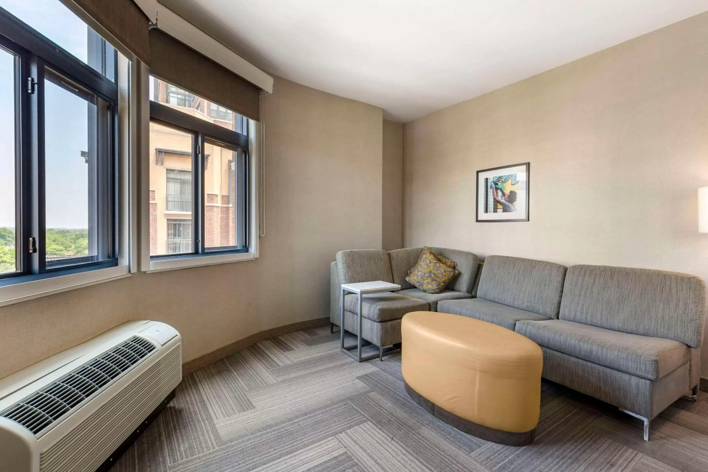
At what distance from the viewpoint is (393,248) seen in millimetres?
4965

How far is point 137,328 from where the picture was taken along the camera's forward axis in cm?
204

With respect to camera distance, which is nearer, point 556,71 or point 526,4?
point 526,4

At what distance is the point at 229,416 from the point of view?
208 centimetres

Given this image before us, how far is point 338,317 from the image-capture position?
11.9 ft

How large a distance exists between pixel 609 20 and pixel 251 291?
3851 mm

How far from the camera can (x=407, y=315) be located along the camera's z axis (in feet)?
7.91

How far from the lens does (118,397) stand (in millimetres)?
1540

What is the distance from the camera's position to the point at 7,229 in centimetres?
149

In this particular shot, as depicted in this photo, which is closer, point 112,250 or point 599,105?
point 112,250

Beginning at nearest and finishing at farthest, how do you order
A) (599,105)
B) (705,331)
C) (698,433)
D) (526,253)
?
(698,433) → (705,331) → (599,105) → (526,253)

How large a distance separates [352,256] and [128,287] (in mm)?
2112

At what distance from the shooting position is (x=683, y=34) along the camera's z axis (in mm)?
2451

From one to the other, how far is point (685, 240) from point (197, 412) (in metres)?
3.78

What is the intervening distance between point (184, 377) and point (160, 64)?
94.3 inches

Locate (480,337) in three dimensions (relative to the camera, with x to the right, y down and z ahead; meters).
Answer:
(0.77, 0.62, 1.93)

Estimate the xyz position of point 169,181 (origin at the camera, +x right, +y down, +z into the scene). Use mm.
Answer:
(-1490, -438, 2572)

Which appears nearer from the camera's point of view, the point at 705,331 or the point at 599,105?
the point at 705,331

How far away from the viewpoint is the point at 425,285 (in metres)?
3.68

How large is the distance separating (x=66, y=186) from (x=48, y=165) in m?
0.15

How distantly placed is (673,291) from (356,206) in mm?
3087

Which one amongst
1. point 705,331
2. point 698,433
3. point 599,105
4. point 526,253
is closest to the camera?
point 698,433

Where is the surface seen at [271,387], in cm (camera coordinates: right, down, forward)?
(-63, 117, 245)
